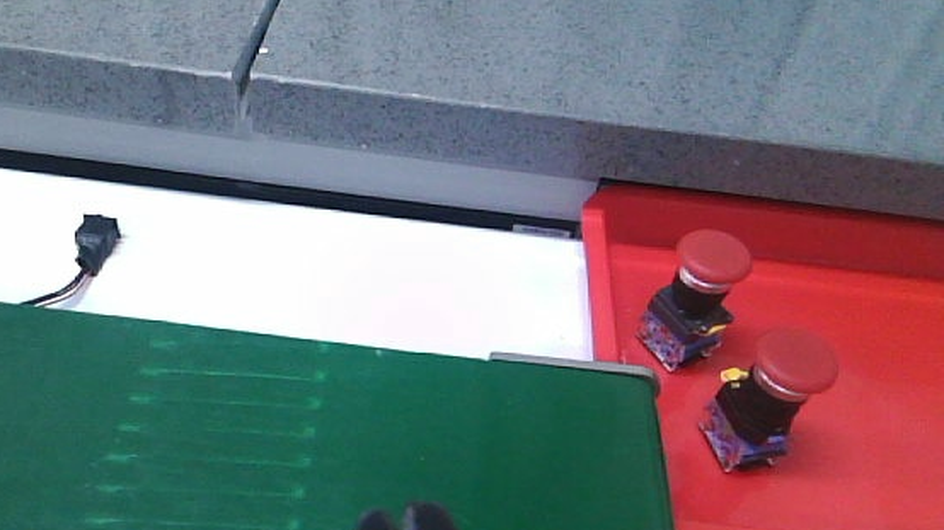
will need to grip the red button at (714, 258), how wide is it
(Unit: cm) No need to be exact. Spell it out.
Four centimetres
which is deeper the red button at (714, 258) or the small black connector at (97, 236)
The small black connector
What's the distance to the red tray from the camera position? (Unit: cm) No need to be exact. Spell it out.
Forty-three centimetres
